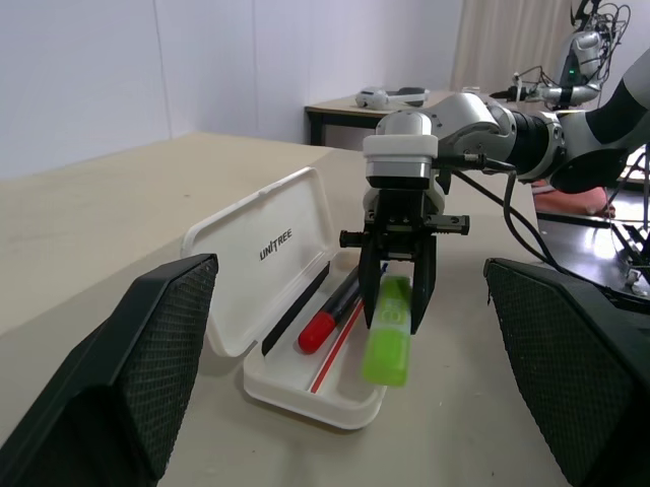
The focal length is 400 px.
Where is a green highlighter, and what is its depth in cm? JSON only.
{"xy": [384, 367], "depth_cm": 23.1}
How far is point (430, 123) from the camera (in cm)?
31.4
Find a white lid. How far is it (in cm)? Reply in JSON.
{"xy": [269, 238], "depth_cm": 31.2}
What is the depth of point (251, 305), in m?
0.286
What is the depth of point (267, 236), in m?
0.309
